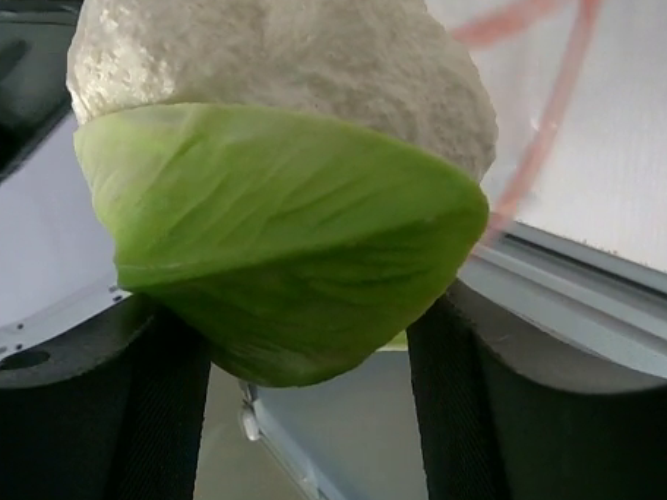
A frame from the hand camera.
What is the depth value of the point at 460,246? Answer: 9.7 centimetres.
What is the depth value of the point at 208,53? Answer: 9.4 centimetres.
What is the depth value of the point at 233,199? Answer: 9.0 centimetres.
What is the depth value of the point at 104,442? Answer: 7.1 centimetres.
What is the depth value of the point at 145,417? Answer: 8.5 centimetres.
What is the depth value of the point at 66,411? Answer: 6.1 centimetres.
